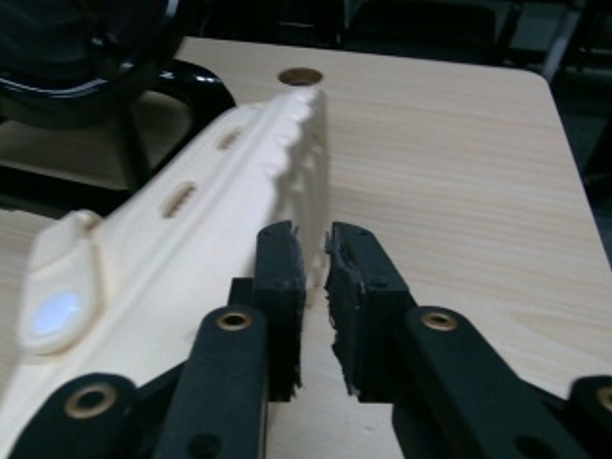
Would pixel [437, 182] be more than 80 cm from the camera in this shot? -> no
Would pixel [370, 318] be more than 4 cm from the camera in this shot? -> yes
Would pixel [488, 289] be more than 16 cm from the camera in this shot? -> yes
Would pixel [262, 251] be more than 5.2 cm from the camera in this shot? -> yes
